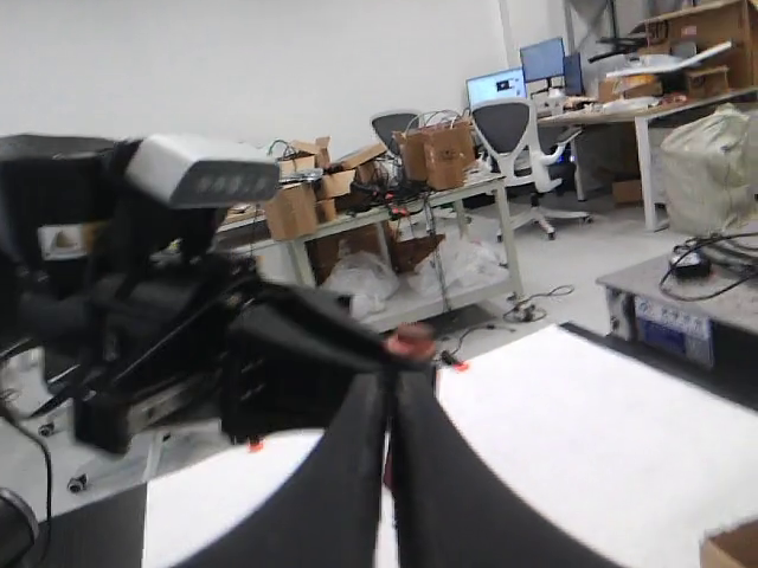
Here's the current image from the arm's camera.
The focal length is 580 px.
Does the brown cardboard box at (290, 212) fit in 0.48 ft of space side to side? Reply YES or NO.
Answer:
NO
What's the camera's distance to the brown cardboard box at (290, 212)?
Answer:
7.2 ft
